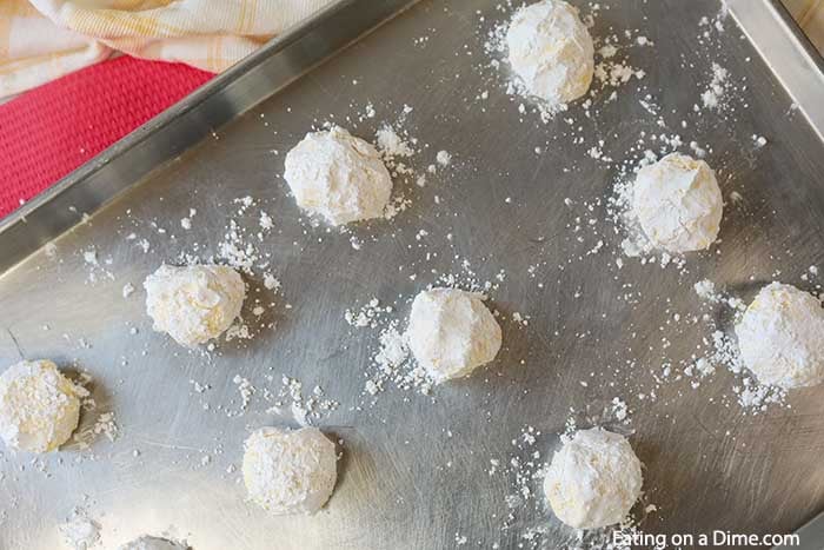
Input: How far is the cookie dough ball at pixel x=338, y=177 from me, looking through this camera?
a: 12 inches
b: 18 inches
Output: b
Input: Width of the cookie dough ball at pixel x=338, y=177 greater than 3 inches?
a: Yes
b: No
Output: b
